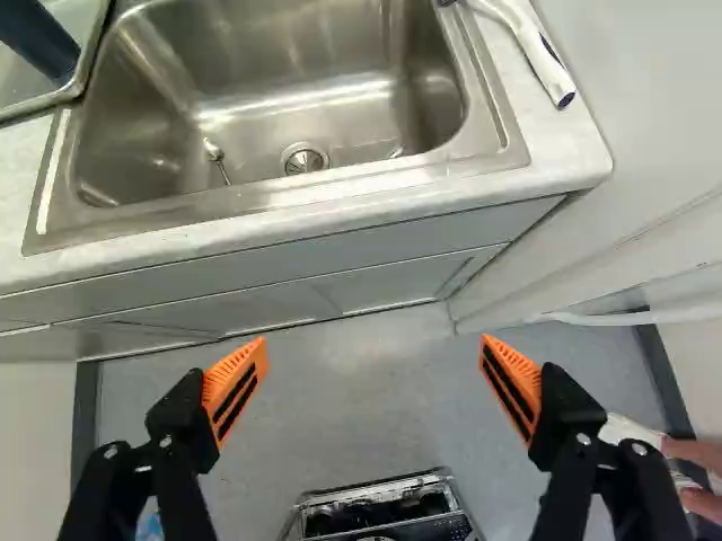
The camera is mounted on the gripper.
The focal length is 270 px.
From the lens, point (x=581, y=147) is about 31.0 centimeters away.
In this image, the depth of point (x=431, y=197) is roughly 30.9 centimeters.
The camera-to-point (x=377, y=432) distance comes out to 103.6 centimeters.
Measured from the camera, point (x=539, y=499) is 95.4 centimeters away.
